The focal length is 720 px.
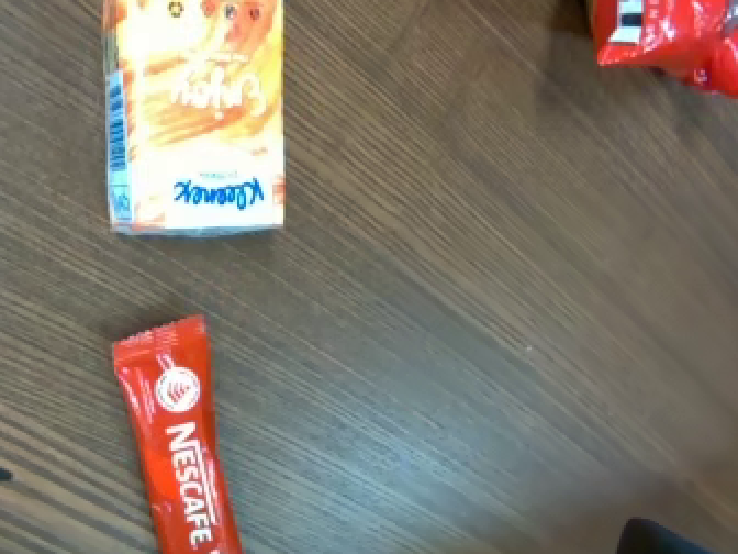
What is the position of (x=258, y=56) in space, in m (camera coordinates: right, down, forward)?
(-0.035, -0.068, 0.221)

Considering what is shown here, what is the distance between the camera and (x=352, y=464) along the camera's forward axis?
0.290 meters

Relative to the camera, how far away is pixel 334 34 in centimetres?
26.7

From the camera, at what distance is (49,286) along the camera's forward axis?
217 mm

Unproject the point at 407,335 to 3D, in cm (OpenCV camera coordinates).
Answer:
(1.5, 2.4, 29.9)

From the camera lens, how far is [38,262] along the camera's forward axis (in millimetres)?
214

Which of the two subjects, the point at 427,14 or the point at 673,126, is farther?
the point at 673,126

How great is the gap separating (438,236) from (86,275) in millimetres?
145

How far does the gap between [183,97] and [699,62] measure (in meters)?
0.230

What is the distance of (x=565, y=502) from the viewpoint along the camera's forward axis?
14.34 inches

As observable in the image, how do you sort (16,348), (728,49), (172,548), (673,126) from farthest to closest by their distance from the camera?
(673,126) > (728,49) > (172,548) > (16,348)

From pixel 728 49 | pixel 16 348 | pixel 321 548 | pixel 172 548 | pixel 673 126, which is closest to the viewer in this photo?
pixel 16 348

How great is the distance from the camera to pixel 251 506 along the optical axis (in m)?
0.266

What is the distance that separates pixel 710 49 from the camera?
32.0 cm

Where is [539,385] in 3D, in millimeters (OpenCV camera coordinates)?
(77, 51, 345)

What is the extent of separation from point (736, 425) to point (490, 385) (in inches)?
7.51

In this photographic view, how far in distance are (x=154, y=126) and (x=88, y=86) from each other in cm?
3.3

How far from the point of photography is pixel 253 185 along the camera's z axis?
224 millimetres

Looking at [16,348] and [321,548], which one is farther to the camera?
[321,548]

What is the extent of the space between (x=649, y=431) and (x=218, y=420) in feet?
0.801

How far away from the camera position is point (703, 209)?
0.398m

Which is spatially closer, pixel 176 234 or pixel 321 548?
pixel 176 234

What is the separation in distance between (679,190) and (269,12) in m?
0.249
